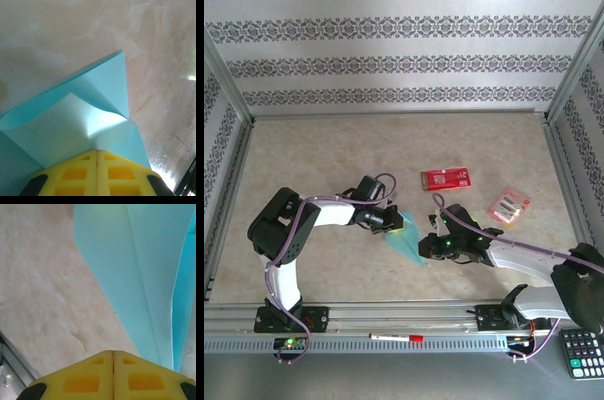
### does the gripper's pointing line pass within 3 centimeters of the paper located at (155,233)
no

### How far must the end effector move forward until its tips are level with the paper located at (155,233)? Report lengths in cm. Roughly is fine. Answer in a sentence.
Along where the gripper points, the separation between its tips and the paper located at (155,233) is 5 centimeters.

